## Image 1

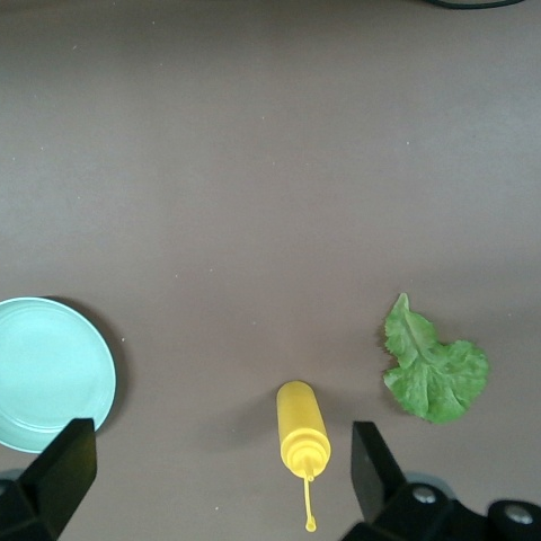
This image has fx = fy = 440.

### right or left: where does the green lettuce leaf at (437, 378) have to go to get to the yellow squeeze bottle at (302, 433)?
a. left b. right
a.

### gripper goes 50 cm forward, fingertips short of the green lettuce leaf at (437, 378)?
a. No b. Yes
a.

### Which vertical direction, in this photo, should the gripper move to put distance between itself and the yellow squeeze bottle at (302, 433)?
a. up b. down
a.

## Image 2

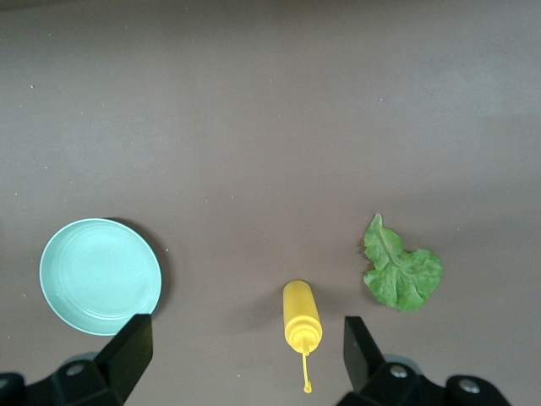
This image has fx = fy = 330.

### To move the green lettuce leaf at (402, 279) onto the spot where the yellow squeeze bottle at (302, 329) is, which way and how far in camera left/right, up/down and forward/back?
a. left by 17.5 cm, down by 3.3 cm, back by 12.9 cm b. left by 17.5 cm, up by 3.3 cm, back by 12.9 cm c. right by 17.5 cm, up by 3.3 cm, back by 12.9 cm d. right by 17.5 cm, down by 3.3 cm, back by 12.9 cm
a.

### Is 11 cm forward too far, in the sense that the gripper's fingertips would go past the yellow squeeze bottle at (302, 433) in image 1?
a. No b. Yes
a.

